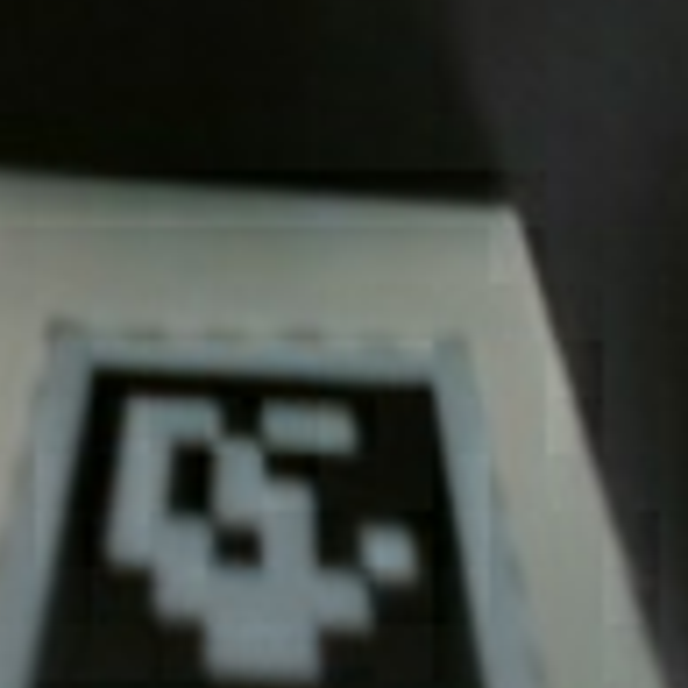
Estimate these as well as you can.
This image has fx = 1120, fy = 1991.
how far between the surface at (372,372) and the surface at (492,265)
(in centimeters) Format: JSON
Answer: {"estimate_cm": 1.3}
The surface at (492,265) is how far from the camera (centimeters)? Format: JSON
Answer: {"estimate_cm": 7.4}
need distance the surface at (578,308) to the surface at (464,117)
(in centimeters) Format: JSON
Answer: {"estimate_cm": 1.2}
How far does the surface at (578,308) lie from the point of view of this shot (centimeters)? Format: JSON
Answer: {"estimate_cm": 8.3}
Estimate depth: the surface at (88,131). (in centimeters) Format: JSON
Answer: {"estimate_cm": 7.8}
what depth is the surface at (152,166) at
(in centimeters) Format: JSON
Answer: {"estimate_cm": 7.9}
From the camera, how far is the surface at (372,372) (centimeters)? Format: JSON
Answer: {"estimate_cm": 6.4}
